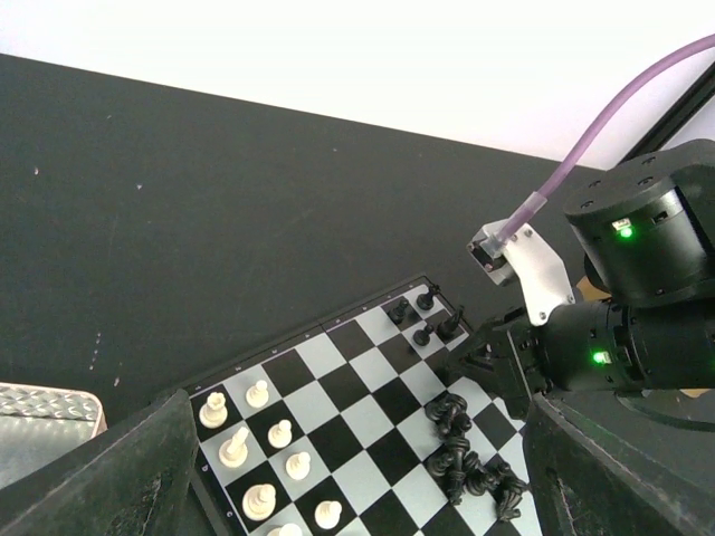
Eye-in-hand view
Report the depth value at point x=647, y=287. 210 mm
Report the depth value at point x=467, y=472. 323 mm
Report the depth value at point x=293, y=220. 466 mm
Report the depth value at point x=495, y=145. 793 mm
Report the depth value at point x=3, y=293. 318 mm
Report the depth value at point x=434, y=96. 686 mm
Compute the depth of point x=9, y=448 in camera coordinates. 259 mm
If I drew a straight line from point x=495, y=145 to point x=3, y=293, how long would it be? 738 mm
